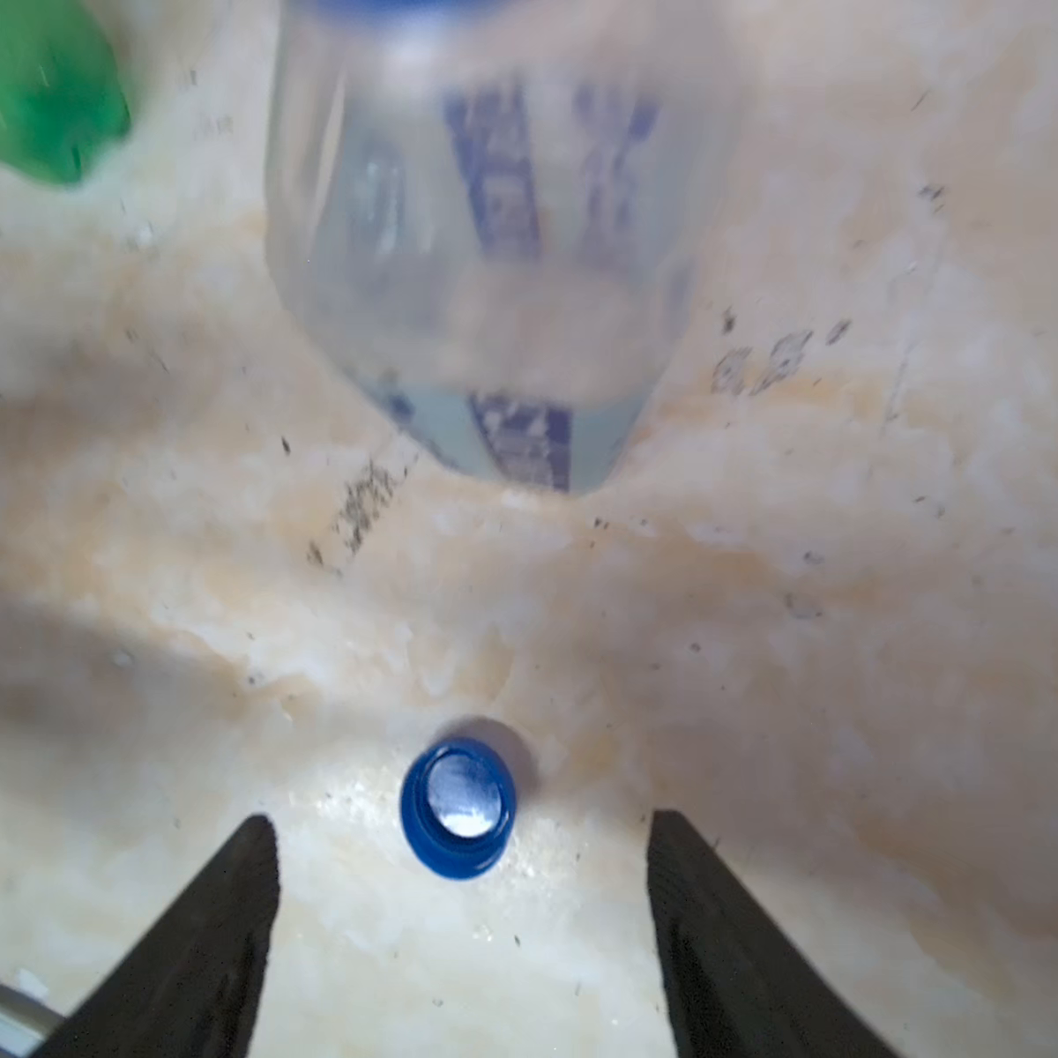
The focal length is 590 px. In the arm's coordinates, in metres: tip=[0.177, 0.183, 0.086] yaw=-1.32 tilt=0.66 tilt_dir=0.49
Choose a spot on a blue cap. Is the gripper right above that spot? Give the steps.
Blue cap: at (455, 795)
Spot straight below the gripper: (516, 756)
Gap right in the picture ≈ -0.017 m
Gap up in the picture ≈ -0.011 m
Picture right, in the arm's axes = (cos(yaw), sin(yaw)) = (cos(-1.32), sin(-1.32)) = (0.248, -0.969)
Picture up, in the arm's axes = (-sin(yaw), cos(yaw)) = (0.969, 0.248)
Move = gap right × picture right + gap up × picture up = -0.017 × (0.248, -0.969) + (-0.011) × (0.969, 0.248) = (-0.015, 0.014) m
Goal = tip + move = (0.177, 0.183) + (-0.015, 0.014) = (0.162, 0.197) m
Length of the move = √((-0.015)² + 0.014²) = 0.021 m
Lined up (within 0.02 m)? 0.021 ≥ 0.02, so no
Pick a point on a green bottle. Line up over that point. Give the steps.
Green bottle: at (9, 68)
Spot straight below the gripper: (516, 756)
Gap right in the picture ≈ -0.150 m
Gap up in the picture ≈ 0.192 m
Picture right, in the arm's axes = (cos(yaw), sin(yaw)) = (cos(-1.32), sin(-1.32)) = (0.248, -0.969)
Picture up, in the arm's axes = (-sin(yaw), cos(yaw)) = (0.969, 0.248)
Move = gap right × picture right + gap up × picture up = -0.150 × (0.248, -0.969) + 0.192 × (0.969, 0.248) = (0.149, 0.193) m
Goal = tip + move = (0.177, 0.183) + (0.149, 0.193) = (0.326, 0.376) m
Length of the move = √(0.149² + 0.193²) = 0.244 m
Lined up to begin with (within 0.02 m)? 0.244 ≥ 0.02, so no
